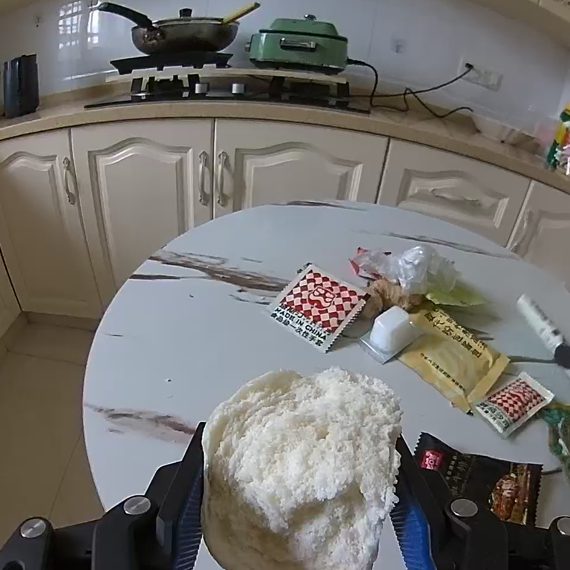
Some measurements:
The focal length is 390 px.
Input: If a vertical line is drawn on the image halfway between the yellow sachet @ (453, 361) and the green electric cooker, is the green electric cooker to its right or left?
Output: left
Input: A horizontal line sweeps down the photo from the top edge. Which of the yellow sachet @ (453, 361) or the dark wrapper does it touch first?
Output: the yellow sachet
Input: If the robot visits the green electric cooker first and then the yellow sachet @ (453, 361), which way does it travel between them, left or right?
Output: right
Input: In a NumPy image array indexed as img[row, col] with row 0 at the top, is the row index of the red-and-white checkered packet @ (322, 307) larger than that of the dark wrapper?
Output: no
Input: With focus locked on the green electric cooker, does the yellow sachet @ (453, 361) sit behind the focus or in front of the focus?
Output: in front of the focus
